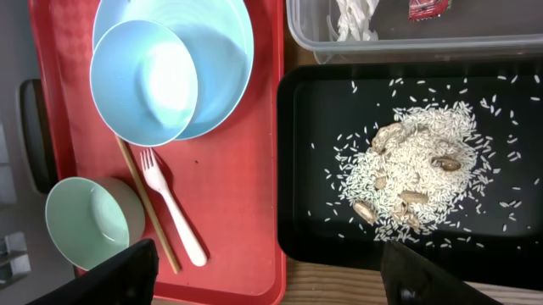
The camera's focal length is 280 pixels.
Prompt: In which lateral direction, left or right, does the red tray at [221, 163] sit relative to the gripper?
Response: left

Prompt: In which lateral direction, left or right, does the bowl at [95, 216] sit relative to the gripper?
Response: left

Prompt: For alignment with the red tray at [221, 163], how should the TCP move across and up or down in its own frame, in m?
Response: left 0.055m and down 0.071m

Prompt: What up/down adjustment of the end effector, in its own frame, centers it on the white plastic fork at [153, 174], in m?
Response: down 0.089m

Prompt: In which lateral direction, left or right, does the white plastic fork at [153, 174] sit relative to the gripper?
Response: left

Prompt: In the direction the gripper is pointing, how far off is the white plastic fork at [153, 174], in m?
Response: roughly 0.211m

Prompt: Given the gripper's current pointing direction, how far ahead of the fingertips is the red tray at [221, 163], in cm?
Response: roughly 20.6cm

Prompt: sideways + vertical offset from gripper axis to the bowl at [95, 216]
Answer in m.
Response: left 0.234m and down 0.160m

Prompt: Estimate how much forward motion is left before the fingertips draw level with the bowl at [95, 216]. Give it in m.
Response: roughly 0.223m

